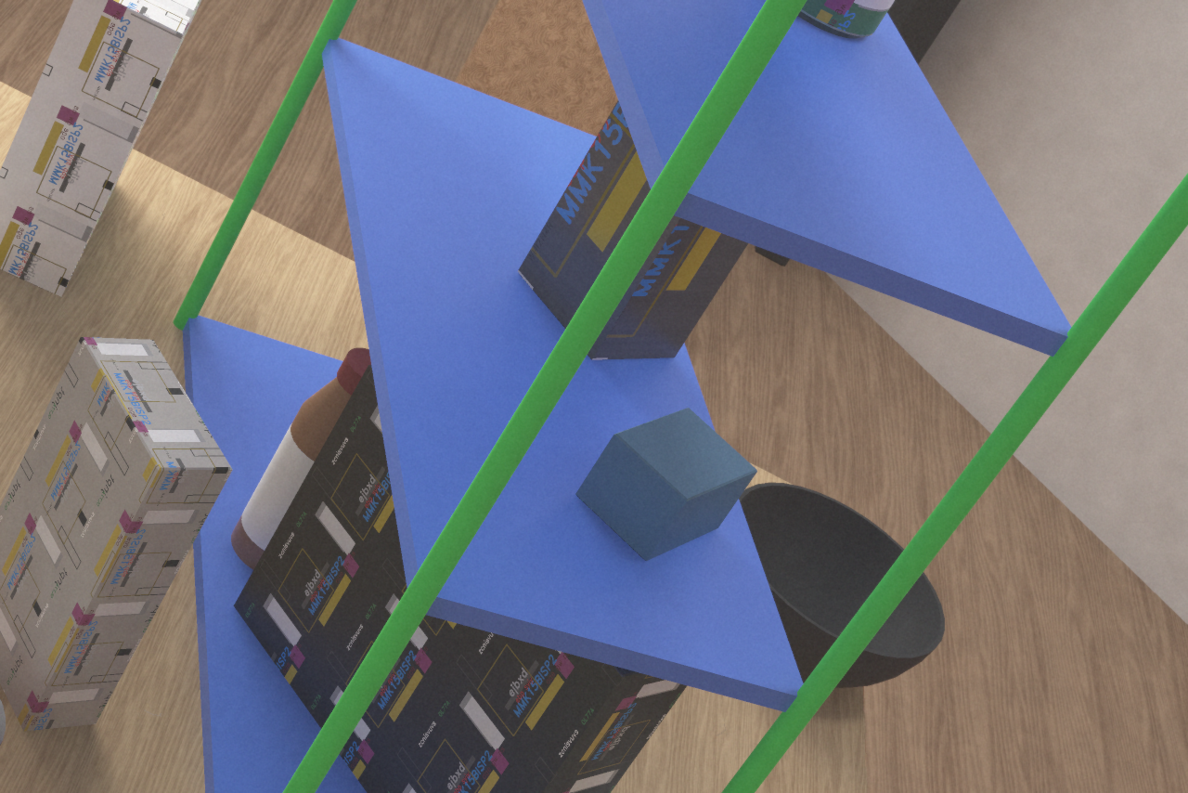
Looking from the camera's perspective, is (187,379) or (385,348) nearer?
(385,348)

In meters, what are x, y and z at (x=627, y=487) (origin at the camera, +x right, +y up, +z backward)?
(0.015, -0.041, -1.005)

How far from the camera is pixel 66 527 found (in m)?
1.02

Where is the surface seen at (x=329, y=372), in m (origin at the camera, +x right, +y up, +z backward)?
(-0.167, 0.015, -1.403)

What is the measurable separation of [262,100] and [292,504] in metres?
2.60

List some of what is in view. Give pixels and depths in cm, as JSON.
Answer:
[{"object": "bowl", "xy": [836, 581], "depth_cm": 148.3}, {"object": "box", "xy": [98, 527], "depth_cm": 100.4}]

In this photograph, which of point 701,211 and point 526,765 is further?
point 526,765

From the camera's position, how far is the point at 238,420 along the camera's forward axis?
51.77 inches

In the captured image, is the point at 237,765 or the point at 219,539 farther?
the point at 219,539

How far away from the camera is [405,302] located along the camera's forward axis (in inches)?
42.65

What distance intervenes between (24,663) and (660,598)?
307 mm

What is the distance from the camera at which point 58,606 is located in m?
1.03

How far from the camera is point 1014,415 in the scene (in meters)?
0.90

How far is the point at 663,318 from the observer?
1.14 m

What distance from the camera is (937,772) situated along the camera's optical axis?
3086 mm

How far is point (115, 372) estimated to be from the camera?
100.9 centimetres

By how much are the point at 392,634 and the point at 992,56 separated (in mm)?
3242

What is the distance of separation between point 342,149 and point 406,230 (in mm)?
75
